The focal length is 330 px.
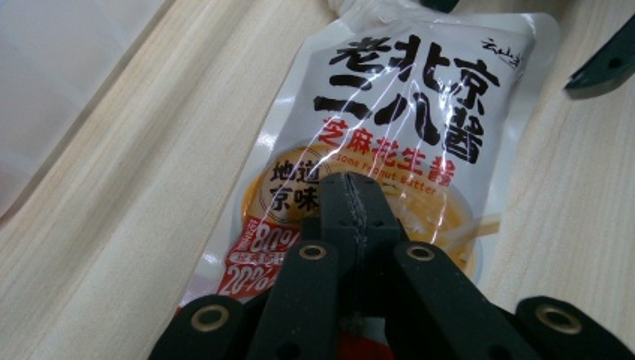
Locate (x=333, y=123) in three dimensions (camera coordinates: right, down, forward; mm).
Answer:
(5, -18, 104)

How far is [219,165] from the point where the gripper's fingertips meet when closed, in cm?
4.6

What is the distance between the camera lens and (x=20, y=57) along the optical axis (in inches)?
3.15

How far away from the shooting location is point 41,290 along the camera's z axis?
99 millimetres

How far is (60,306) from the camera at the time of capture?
3.88 inches

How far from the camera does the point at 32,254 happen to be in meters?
0.10

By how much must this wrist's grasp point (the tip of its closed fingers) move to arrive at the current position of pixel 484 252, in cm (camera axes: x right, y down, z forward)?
(5.0, 1.8, 0.2)

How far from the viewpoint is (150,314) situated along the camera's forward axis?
100 mm

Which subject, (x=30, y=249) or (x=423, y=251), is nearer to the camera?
(x=423, y=251)

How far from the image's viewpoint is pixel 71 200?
0.11 metres

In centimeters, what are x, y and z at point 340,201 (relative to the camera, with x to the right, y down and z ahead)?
(0.6, 0.5, 7.9)

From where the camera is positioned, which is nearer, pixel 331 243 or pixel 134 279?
pixel 331 243

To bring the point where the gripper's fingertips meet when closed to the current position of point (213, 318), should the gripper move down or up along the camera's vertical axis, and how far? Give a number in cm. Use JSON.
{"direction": "down", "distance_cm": 1.7}

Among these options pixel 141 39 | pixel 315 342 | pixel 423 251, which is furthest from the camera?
pixel 141 39

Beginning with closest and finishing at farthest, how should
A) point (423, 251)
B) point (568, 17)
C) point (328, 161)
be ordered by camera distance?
point (423, 251) < point (328, 161) < point (568, 17)

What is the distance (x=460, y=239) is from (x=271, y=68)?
93mm

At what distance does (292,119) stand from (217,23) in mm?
59

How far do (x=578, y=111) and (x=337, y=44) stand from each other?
4.16 inches

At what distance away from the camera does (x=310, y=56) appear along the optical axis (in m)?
0.12

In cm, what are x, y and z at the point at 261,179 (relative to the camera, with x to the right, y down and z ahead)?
(-1.9, 0.0, 10.8)

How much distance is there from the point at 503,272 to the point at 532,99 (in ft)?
0.24

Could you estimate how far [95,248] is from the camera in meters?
0.10

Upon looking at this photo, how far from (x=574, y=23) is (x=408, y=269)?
16.1 cm

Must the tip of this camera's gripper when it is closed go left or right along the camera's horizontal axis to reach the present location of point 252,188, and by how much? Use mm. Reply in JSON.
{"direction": "left", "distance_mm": 31}

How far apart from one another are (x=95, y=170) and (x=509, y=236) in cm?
14.9

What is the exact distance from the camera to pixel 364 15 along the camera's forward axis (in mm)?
130

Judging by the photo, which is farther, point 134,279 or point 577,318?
point 134,279
